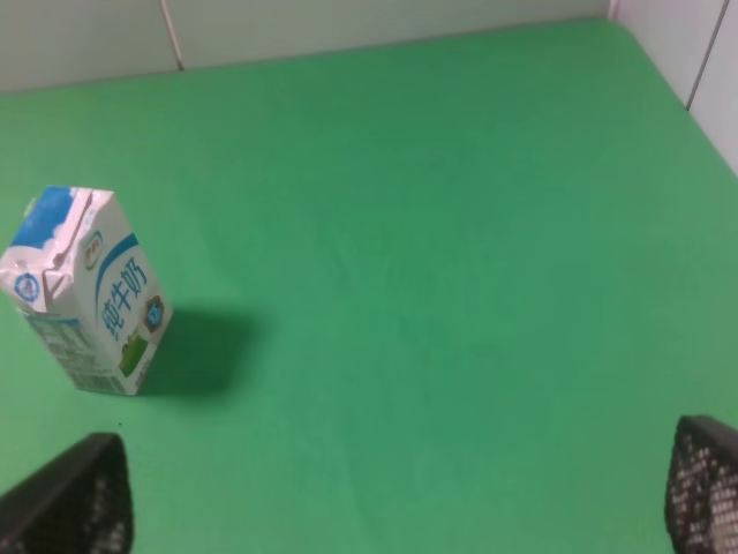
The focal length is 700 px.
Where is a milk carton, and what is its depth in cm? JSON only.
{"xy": [87, 306], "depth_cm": 36.3}
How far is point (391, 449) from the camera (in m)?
0.391
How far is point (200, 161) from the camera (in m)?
0.562
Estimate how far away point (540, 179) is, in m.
0.532
